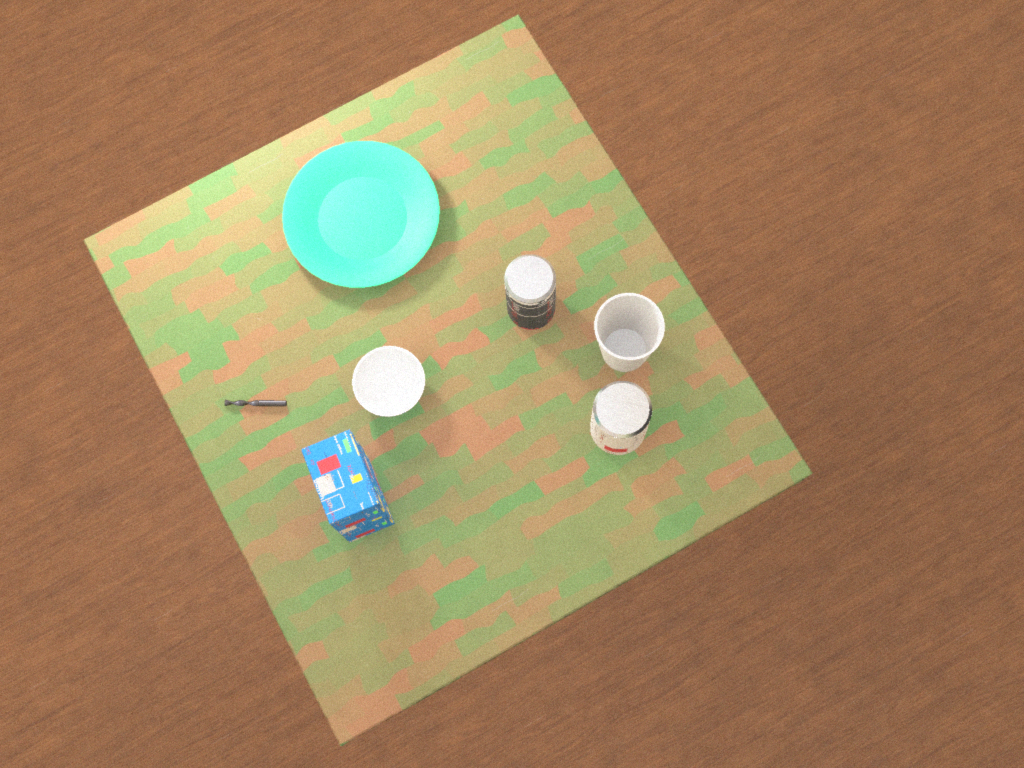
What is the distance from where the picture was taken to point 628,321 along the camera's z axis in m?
1.704

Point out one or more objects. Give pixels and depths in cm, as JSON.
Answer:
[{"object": "plate", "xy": [360, 214], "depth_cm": 177.9}, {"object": "bowl", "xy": [388, 381], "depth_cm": 171.6}]

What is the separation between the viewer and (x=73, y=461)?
8.659ft

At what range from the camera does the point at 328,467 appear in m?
1.527

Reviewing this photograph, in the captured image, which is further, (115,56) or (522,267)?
(115,56)

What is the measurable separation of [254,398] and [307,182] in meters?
0.313

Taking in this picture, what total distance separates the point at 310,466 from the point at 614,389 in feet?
1.269

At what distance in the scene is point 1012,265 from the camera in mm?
2695

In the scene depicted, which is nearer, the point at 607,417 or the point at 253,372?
the point at 607,417

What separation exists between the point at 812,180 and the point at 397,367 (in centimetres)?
137.8

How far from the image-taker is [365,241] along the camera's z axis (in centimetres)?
176.9

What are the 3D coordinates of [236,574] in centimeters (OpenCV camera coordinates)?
(-55.5, 38.4, 257.0)

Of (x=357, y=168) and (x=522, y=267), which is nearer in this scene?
(x=522, y=267)

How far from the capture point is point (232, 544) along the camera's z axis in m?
2.586

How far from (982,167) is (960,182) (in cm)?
6.1

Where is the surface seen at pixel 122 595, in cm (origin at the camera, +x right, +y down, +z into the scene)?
(-78.3, 42.5, 256.5)

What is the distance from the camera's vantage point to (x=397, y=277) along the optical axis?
5.768 ft

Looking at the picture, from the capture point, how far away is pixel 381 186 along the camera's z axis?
1.789m
